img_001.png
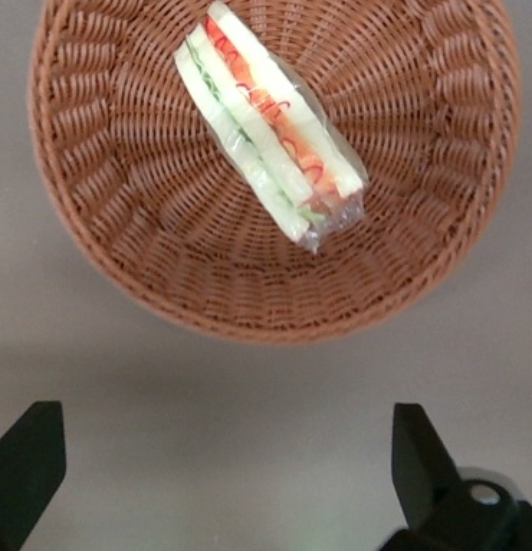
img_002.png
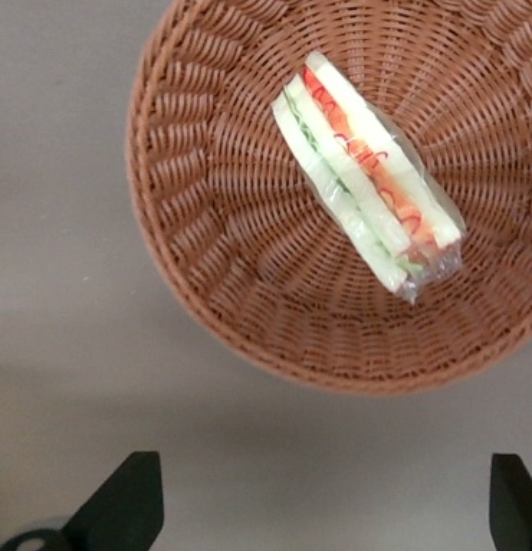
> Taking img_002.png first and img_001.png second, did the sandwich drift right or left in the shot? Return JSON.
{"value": "left"}
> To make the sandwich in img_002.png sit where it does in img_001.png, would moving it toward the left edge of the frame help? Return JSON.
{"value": "yes"}
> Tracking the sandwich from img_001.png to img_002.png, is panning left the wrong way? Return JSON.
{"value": "yes"}
